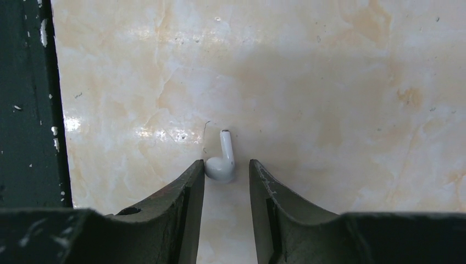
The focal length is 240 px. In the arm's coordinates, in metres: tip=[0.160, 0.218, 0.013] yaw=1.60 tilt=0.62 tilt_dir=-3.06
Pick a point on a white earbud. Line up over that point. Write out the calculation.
White earbud: at (218, 165)
Spot straight below the gripper: (227, 164)
Gap right in the image ≈ -0.005 m
Gap up in the image ≈ -0.001 m
Image right, in the arm's axes = (cos(yaw), sin(yaw)) = (cos(1.60), sin(1.60)) = (-0.029, 1.000)
Image up, in the arm's axes = (-sin(yaw), cos(yaw)) = (-1.000, -0.029)
Move = gap right × image right + gap up × image up = -0.005 × (-0.029, 1.000) + (-0.001) × (-1.000, -0.029) = (0.001, -0.005) m
New position = tip + move = (0.160, 0.218) + (0.001, -0.005) = (0.161, 0.213) m
Distance to move = √(0.001² + (-0.005)²) = 0.005 m
Lined up already (within 0.02 m)? 0.005 < 0.02, so yes
